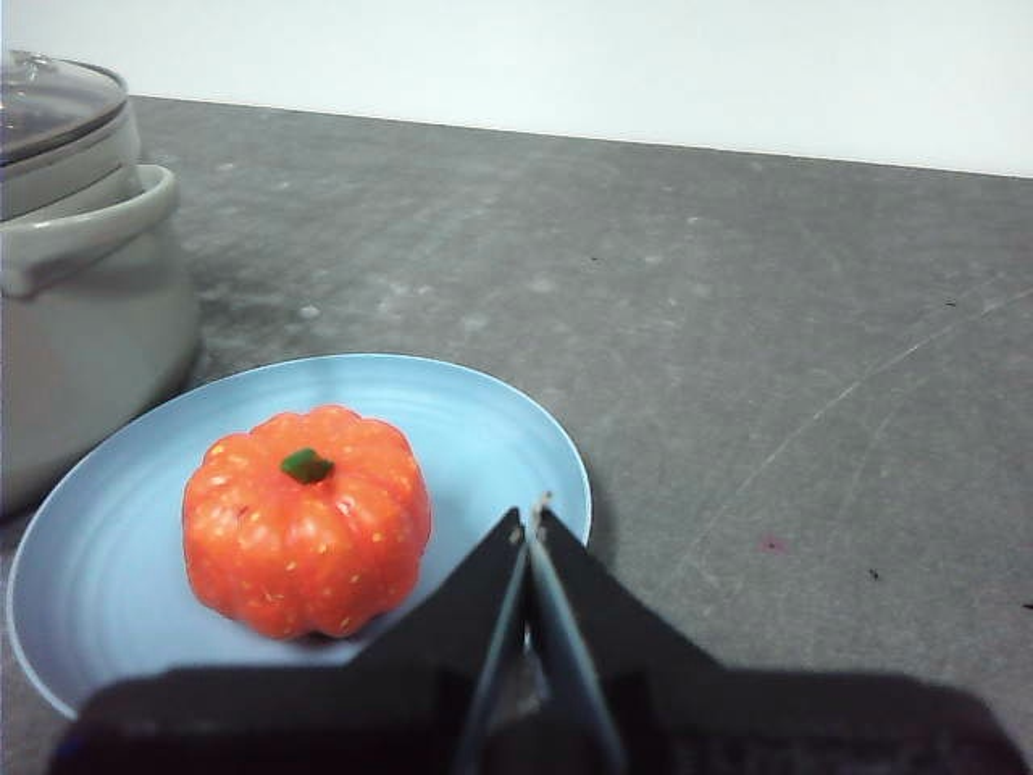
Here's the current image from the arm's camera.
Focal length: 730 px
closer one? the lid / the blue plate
the blue plate

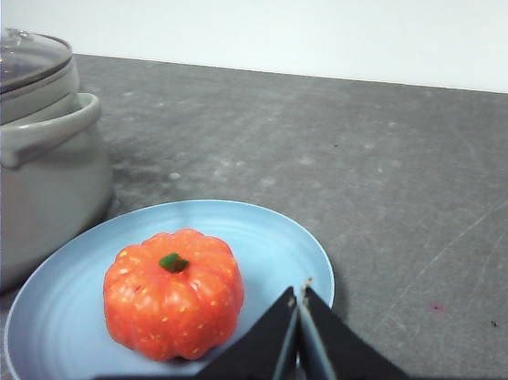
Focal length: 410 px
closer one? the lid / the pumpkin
the pumpkin

